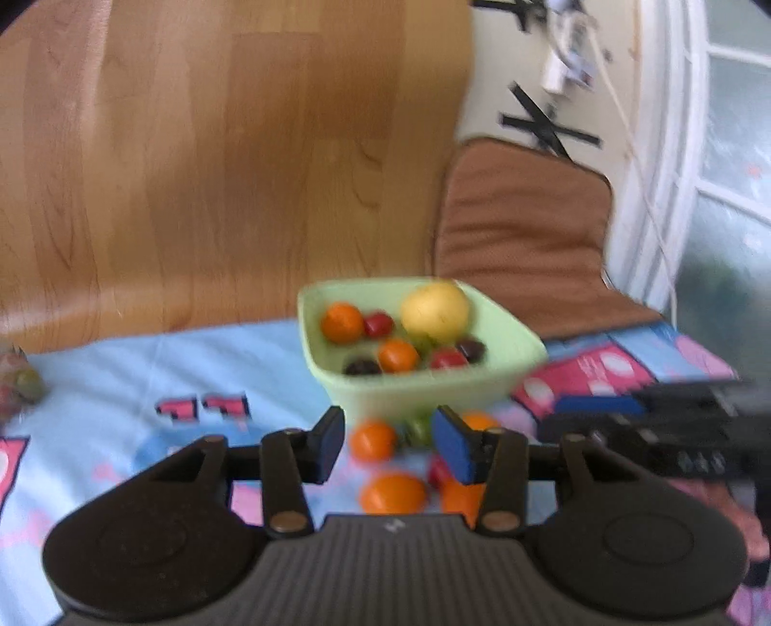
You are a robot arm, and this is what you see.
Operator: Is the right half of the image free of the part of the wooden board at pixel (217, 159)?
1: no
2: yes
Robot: 2
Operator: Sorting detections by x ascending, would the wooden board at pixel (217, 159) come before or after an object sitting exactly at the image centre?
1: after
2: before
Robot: 2
